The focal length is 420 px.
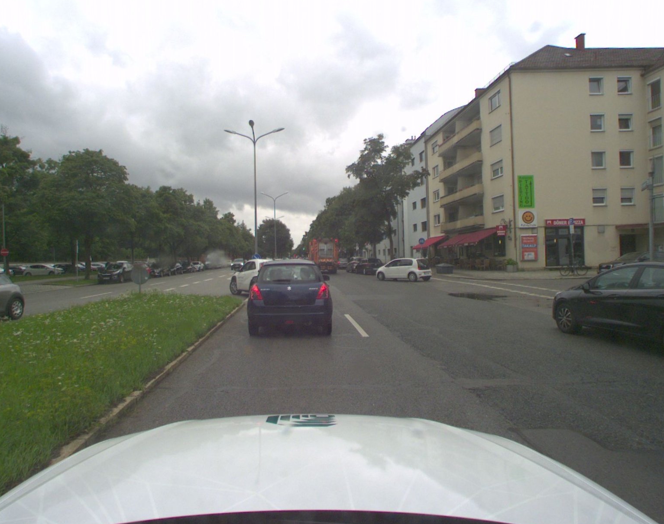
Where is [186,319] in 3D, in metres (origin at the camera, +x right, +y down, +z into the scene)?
(-2.80, 1.07, 7.76)

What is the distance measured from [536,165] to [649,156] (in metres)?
8.42

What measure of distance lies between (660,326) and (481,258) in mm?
31408

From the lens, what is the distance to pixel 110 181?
1289 inches

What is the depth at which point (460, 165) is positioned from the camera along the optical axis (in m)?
41.0

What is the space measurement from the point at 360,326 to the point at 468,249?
3403 centimetres

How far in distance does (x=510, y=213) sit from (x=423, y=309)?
2399cm

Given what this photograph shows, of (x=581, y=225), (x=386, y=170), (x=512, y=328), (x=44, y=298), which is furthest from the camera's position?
(x=386, y=170)

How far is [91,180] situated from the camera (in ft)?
105

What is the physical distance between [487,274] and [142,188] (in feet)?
111

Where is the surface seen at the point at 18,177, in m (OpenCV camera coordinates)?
(-31.67, -8.43, 39.48)

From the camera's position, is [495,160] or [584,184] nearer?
[584,184]

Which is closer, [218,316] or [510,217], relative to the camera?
[218,316]

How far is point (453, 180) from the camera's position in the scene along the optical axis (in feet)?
149

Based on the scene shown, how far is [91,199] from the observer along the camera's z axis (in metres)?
31.4

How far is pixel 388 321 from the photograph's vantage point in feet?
33.1

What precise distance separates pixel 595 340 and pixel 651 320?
1350mm

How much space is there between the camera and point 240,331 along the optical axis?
333 inches

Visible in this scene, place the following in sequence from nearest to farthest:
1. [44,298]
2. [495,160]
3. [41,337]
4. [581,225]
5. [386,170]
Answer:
[41,337] < [44,298] < [581,225] < [495,160] < [386,170]

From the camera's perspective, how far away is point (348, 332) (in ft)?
27.8

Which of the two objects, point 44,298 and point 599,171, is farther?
point 599,171

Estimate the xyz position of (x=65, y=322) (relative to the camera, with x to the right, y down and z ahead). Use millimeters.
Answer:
(-5578, 1239, 8303)

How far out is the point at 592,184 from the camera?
3271 centimetres
